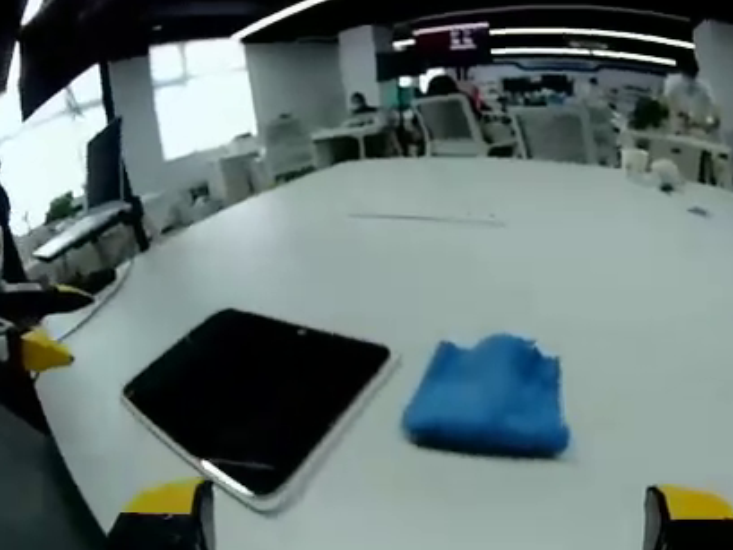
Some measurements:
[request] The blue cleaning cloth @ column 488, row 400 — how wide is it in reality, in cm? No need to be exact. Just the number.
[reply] 9
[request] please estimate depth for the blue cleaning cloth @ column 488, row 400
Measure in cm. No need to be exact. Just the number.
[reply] 22
